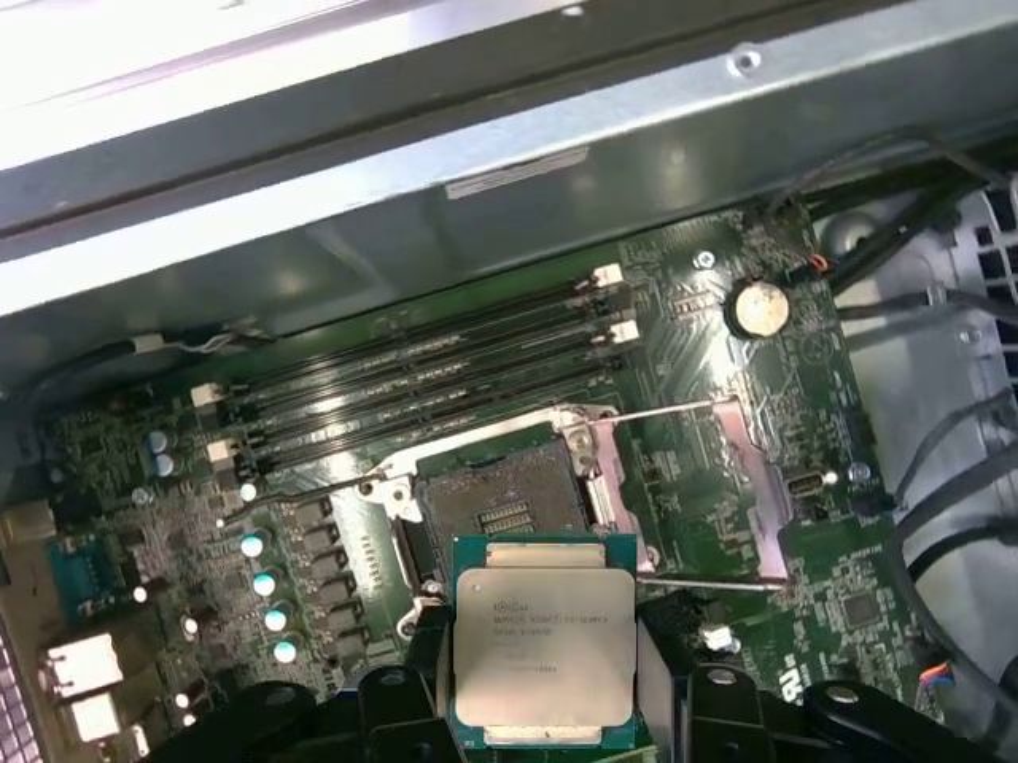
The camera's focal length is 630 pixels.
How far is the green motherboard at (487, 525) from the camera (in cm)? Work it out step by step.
True size ≈ 30.6 cm
Opposite edges: (67, 612), (871, 446)
Apparent size = √((871 - 67)² + (612 - 446)²) = 821 px
Distance from the camera = focal length × true size / apparent size = 630 × 30.6 / 821 = 23.5 cm
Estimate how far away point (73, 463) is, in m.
0.239
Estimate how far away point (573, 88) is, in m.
0.088
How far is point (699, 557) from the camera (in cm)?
24.3
